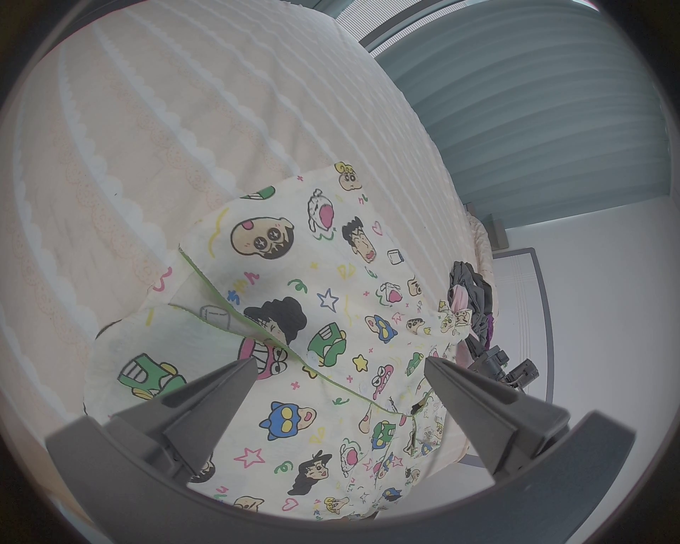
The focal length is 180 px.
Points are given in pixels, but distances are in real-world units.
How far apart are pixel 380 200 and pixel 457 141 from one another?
129.6 centimetres

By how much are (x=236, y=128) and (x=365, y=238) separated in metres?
0.202

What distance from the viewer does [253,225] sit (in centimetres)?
14.5

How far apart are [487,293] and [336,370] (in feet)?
2.518

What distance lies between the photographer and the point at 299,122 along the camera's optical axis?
0.205 metres

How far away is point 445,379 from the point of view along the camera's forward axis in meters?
0.071

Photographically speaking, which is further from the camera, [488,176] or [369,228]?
[488,176]

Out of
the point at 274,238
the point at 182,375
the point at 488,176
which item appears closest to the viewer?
the point at 182,375

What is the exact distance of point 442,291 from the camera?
1.512 ft

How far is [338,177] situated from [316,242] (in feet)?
0.363

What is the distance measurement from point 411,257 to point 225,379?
356 mm

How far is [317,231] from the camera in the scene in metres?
0.190

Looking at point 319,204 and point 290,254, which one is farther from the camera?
point 319,204

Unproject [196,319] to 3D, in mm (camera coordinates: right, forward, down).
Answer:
(-100, 107, 33)

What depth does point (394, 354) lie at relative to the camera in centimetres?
25.2

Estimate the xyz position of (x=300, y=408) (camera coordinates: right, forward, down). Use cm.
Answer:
(-3.7, 15.1, 13.2)

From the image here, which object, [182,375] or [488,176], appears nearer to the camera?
[182,375]

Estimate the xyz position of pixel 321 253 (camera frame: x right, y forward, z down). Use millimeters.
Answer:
(-18, 190, -20)

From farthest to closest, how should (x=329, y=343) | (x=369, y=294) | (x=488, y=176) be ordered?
(x=488, y=176) → (x=369, y=294) → (x=329, y=343)

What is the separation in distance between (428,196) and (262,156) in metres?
0.516

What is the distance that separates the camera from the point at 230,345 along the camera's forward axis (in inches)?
4.68

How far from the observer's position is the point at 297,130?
20.1 cm

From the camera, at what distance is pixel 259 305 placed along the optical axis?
14.0cm
